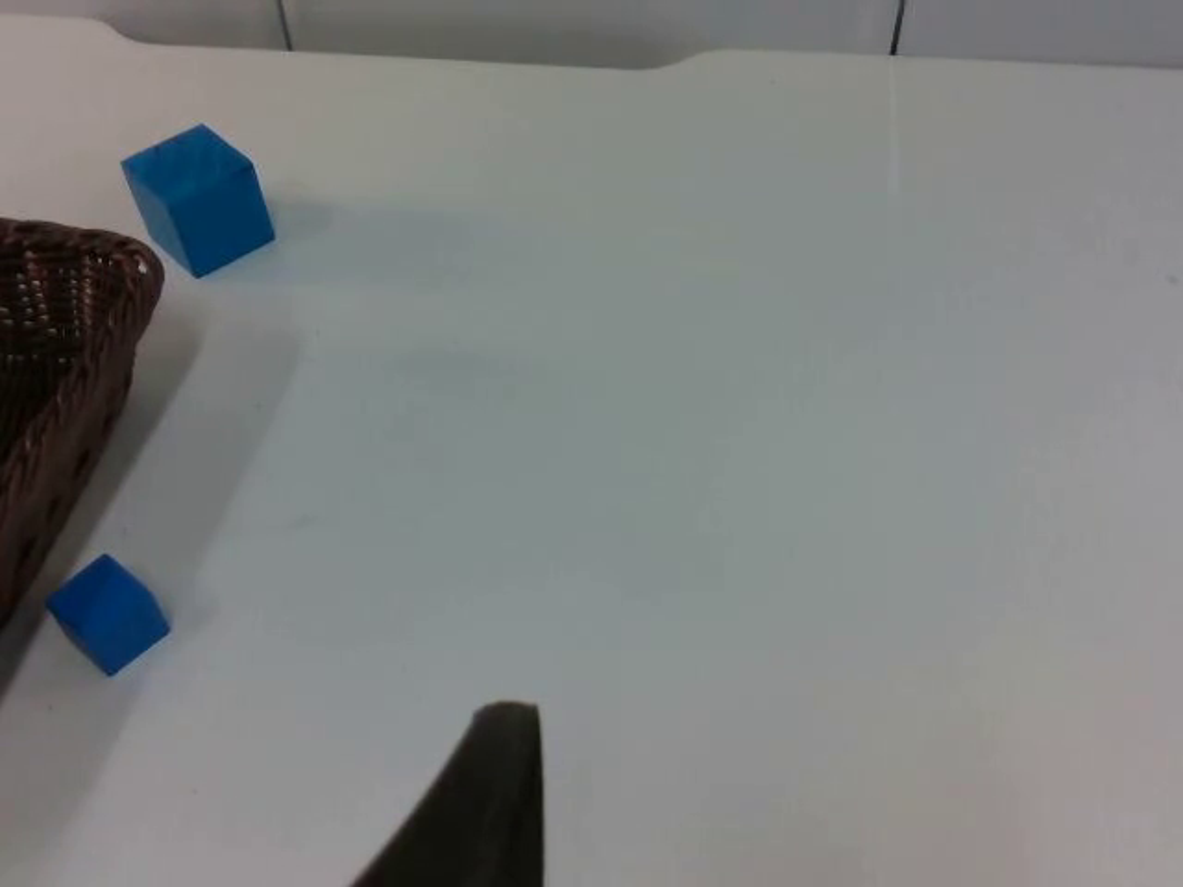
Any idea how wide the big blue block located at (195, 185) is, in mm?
65 mm
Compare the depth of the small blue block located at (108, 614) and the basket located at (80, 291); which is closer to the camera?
the small blue block
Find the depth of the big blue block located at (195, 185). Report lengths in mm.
570 mm
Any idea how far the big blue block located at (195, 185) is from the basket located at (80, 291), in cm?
8.9 cm
